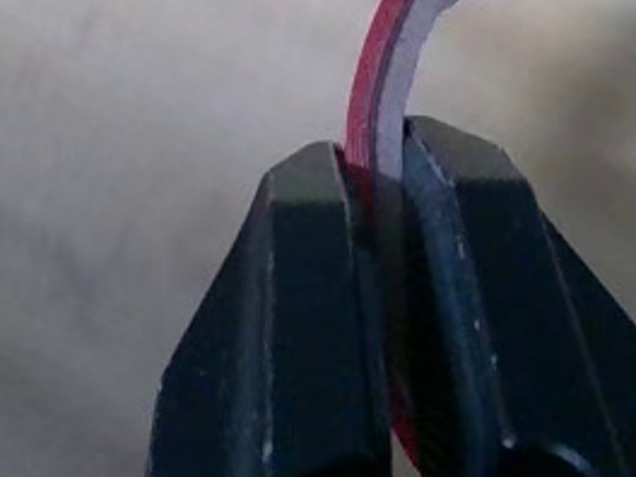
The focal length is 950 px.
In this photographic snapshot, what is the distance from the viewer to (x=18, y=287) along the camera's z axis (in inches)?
5.58

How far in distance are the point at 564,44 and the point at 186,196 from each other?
0.061 m

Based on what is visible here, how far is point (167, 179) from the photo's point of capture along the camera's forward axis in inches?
5.65

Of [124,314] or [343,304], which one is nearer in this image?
[343,304]

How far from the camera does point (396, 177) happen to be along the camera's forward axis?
0.088 meters

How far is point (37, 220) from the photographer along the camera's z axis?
0.144 meters

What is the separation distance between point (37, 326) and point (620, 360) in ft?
0.311

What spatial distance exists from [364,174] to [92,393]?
2.61 inches

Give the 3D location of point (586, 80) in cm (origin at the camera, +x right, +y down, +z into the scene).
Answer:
(3.9, -2.3, 13.9)

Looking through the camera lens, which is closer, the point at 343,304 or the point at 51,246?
the point at 343,304

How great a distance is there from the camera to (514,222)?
2.87 inches

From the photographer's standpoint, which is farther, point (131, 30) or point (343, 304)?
point (131, 30)

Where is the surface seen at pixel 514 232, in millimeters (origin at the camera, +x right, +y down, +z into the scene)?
(15, -1, 72)

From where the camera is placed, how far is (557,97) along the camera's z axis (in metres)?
0.138

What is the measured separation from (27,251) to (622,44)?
94 millimetres

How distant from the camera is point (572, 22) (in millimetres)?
142

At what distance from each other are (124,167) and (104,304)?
0.021 meters

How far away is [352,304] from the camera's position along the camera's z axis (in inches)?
2.67

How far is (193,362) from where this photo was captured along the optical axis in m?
0.069

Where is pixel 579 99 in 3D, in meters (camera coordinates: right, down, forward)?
(0.038, -0.020, 0.138)

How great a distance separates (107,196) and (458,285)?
86mm
